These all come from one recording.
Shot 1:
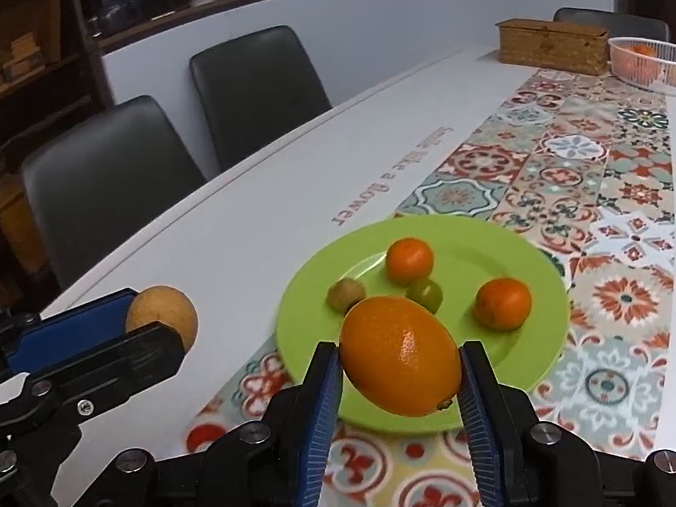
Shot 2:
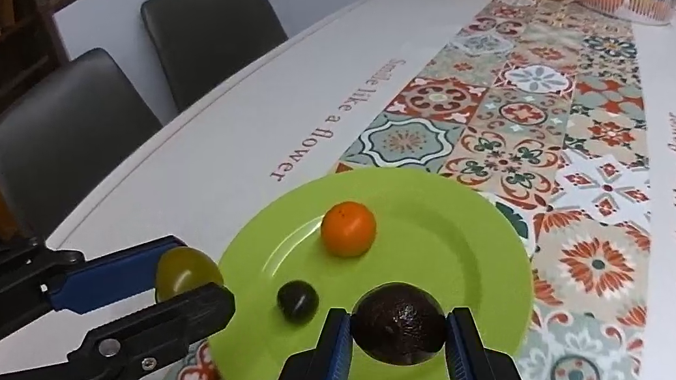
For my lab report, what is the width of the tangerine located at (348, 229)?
It measures about 4.0cm.
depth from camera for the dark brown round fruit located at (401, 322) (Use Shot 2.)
The depth is 11.2cm.
